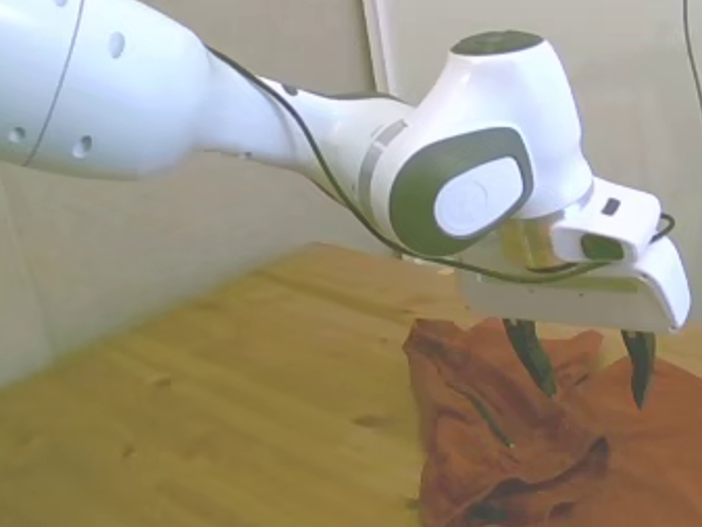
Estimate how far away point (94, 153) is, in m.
0.434
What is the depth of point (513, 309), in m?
0.711
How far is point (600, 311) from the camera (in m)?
0.663
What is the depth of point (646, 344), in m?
0.677
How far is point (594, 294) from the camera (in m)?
0.658
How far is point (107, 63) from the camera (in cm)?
41.9
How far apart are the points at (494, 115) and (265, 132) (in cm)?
16.7
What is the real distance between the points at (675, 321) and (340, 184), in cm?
27.8
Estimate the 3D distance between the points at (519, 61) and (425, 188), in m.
0.112
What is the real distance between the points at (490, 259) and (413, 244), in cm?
14.7
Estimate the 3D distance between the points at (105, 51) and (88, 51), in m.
0.008
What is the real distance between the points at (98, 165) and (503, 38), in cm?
28.9
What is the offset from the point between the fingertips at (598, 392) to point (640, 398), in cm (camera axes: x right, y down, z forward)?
2.8, -0.6, -3.8
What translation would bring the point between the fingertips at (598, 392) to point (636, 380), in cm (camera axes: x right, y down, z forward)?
2.2, -2.4, -4.7
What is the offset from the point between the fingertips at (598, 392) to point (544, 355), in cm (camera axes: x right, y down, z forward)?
-4.9, -3.4, 0.1
